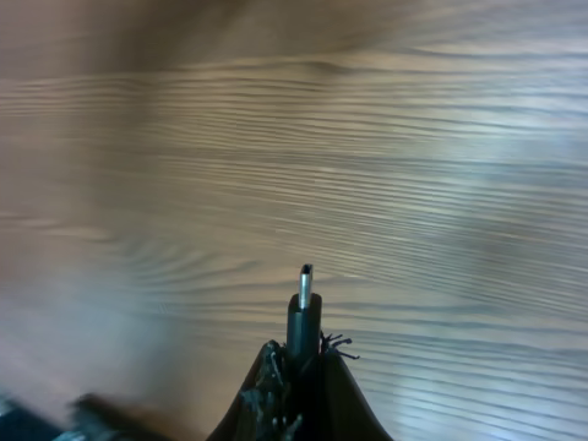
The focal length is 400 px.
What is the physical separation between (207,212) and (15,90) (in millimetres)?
332

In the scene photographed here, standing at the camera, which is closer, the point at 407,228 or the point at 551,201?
the point at 551,201

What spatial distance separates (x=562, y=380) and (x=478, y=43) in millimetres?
212

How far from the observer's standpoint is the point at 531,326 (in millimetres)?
239

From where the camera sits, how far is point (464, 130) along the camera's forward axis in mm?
246

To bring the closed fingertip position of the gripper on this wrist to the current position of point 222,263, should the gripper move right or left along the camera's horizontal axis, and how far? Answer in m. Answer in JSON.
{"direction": "left", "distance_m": 0.067}

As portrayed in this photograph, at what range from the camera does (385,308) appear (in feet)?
0.937

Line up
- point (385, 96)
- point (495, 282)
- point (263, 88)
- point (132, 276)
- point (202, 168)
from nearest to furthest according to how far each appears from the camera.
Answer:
point (495, 282) → point (385, 96) → point (263, 88) → point (202, 168) → point (132, 276)

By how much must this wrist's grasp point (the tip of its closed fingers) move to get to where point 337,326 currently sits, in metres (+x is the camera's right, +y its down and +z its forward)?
(0.030, 0.048, 0.212)

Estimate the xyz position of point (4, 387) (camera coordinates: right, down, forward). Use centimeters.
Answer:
(-41.8, 24.2, 59.0)

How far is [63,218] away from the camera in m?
0.471

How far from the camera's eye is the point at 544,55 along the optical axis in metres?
0.221

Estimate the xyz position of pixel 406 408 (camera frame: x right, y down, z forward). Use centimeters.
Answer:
(8.2, 13.7, 28.6)

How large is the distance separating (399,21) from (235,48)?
136 mm

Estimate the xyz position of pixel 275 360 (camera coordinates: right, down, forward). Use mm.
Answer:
(-4, 29, 82)

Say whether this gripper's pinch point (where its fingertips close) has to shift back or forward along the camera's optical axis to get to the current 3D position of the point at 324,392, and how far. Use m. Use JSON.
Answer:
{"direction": "back", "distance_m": 0.025}

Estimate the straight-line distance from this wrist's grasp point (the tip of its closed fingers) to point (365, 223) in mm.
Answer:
200

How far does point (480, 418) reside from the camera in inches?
10.20

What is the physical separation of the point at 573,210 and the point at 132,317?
0.406 m

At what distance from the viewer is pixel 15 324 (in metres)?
0.554

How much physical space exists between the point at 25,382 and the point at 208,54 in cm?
51.7

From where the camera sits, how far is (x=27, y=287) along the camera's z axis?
1.732ft

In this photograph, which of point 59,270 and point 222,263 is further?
point 59,270

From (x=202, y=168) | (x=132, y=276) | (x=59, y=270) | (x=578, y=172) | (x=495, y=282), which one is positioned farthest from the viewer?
(x=59, y=270)

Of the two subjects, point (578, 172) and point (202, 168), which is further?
point (202, 168)

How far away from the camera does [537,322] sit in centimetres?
23.7

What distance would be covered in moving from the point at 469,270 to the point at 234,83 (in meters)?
0.232
